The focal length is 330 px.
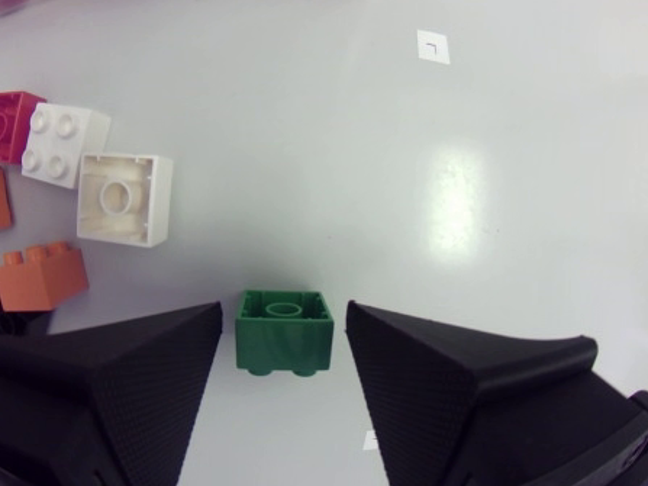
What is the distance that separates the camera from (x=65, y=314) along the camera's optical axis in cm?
12.0

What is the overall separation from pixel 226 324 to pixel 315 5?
5.62 inches

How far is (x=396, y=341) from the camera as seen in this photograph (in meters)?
0.08

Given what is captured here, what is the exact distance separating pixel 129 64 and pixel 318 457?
0.21m

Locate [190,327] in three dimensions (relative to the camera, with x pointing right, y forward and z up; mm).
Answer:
(-38, 89, -25)

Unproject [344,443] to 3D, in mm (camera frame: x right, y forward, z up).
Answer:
(13, 151, -105)

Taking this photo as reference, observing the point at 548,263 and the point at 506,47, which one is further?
the point at 548,263

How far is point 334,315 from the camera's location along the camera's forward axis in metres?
0.14

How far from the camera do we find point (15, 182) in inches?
4.16

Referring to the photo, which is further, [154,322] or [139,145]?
[139,145]

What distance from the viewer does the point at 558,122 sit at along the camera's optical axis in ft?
0.46

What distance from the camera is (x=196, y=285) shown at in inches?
5.00

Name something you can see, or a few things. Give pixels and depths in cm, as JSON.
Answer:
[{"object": "green brick", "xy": [283, 332], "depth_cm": 11.2}, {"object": "white brick", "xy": [122, 198], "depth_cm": 10.0}]

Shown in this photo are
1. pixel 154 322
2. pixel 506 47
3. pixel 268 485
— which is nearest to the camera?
pixel 154 322

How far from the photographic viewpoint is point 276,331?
0.11 m

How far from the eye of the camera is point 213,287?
0.421ft

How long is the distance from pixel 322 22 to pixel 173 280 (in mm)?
126

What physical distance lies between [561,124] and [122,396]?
0.712 ft
